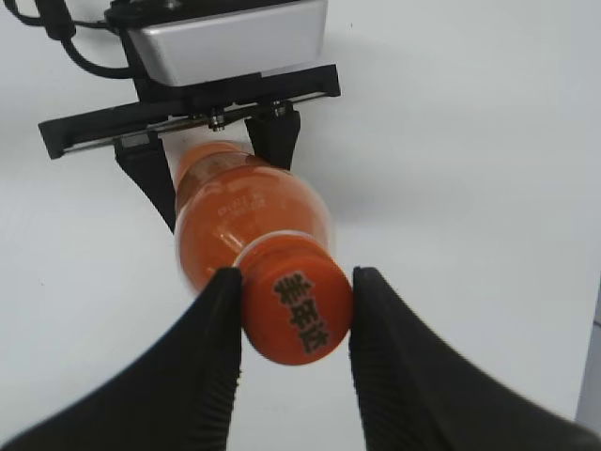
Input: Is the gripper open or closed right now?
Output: Partly open, around an orange object.
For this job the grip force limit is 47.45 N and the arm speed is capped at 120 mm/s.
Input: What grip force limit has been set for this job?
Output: The grip force limit is set to 47.45 N.
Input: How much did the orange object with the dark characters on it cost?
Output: I can't tell its price from the photo.
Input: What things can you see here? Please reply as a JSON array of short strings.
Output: ["orange rounded object with dark characters on its end", "black gripper fingers", "black and grey device with a cable", "pale flat surface"]
Input: distance camera the surface at (315, 412)
Output: 39.2 centimeters
Input: the small orange screw cap near (299, 313) or the surface at (412, 209) nearer to camera
Output: The small orange screw cap near (299, 313)
